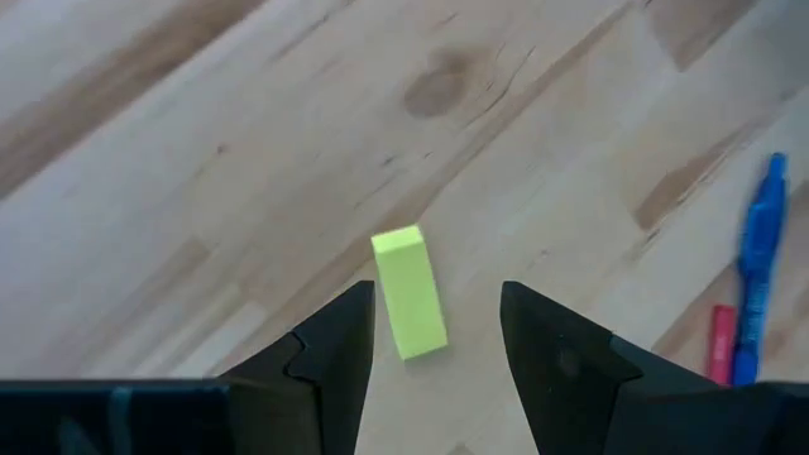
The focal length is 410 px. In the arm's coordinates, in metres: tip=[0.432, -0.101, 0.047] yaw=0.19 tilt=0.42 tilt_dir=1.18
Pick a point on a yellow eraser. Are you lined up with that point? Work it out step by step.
Yellow eraser: at (407, 291)
Going straight down, the gripper lands at: (401, 279)
Error right in the picture ≈ 0.002 m
Error up in the picture ≈ -0.004 m
Picture right, in the arm's axes = (cos(yaw), sin(yaw)) = (cos(0.19), sin(0.19)) = (0.982, 0.189)
Picture up, in the arm's axes = (-sin(yaw), cos(yaw)) = (-0.189, 0.982)
Move = error right × picture right + error up × picture up = 0.002 × (0.982, 0.189) + (-0.004) × (-0.189, 0.982) = (0.003, -0.004) m
New position = tip + move = (0.432, -0.101) + (0.003, -0.004) = (0.435, -0.105) m
Distance to move = √(0.003² + (-0.004)²) = 0.005 m
Lined up (within 0.02 m)? 0.005 < 0.02, so yes
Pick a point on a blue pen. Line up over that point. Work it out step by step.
Blue pen: at (759, 271)
Going straight down, the gripper lands at: (401, 279)
Error right in the picture ≈ 0.181 m
Error up in the picture ≈ -0.001 m
Picture right, in the arm's axes = (cos(yaw), sin(yaw)) = (cos(0.19), sin(0.19)) = (0.982, 0.189)
Picture up, in the arm's axes = (-sin(yaw), cos(yaw)) = (-0.189, 0.982)
Move = error right × picture right + error up × picture up = 0.181 × (0.982, 0.189) + (-0.001) × (-0.189, 0.982) = (0.178, 0.033) m
New position = tip + move = (0.432, -0.101) + (0.178, 0.033) = (0.610, -0.068) m
Distance to move = √(0.178² + 0.033²) = 0.181 m
Lined up already (within 0.02 m)? 0.181 ≥ 0.02, so no
